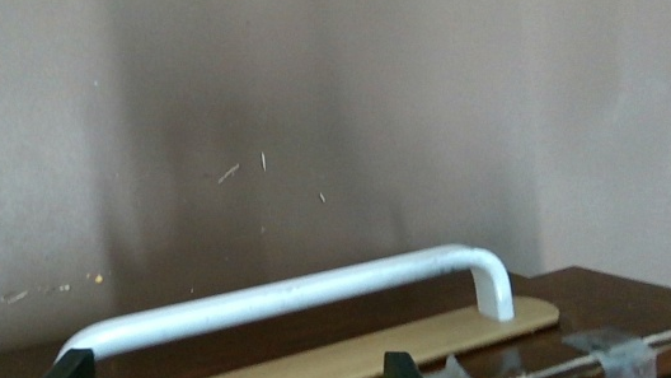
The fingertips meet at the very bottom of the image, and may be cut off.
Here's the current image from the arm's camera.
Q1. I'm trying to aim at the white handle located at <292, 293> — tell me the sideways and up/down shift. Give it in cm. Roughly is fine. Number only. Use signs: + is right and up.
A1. (2, 2)

